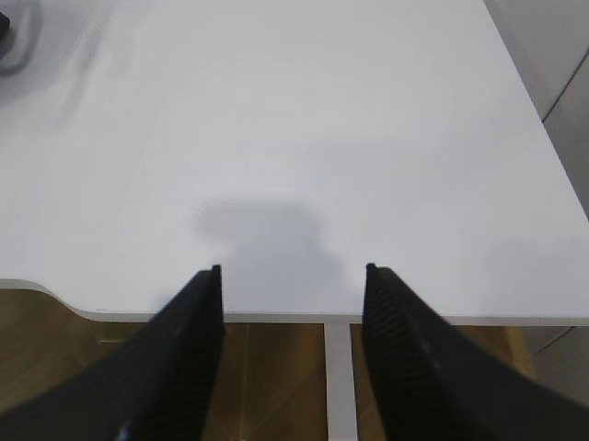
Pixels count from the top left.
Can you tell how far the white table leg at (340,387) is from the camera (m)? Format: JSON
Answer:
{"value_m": 1.012}
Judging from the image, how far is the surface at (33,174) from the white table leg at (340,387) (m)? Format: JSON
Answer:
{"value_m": 0.827}
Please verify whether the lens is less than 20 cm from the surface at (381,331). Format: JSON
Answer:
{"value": true}
